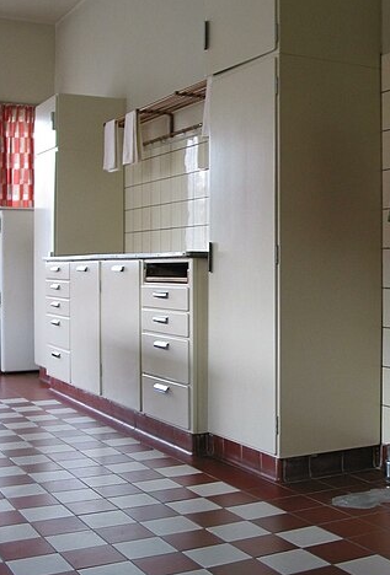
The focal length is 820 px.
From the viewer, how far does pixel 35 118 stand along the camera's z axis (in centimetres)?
690

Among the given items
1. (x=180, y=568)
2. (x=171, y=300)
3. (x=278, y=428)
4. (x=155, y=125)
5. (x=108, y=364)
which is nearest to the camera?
(x=180, y=568)

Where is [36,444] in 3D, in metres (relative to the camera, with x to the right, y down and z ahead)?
(-0.79, 0.78, 4.15)

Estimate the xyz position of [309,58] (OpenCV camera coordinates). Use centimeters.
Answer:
(48, -97, 345)

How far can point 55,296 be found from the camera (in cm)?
568

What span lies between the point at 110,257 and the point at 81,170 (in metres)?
1.54

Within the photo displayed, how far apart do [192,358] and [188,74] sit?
2123mm

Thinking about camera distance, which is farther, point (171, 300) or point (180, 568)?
point (171, 300)

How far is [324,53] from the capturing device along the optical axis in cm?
348

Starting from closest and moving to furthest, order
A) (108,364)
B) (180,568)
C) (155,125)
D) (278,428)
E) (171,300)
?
(180,568) < (278,428) < (171,300) < (108,364) < (155,125)

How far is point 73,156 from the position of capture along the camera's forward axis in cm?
603

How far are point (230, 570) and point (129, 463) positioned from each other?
4.54 feet

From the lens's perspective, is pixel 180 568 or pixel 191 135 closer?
pixel 180 568

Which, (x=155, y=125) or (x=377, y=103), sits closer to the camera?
(x=377, y=103)

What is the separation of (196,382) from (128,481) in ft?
2.00

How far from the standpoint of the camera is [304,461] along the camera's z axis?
348cm

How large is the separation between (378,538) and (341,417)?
87 centimetres

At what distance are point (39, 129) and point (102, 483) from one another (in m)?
3.70

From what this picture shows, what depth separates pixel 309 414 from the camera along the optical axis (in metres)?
3.47

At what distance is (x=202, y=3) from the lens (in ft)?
16.4

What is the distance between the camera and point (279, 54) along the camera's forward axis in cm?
338

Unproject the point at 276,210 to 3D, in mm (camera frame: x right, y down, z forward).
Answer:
(337, -319, 3406)

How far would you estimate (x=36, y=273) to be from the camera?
20.9 feet
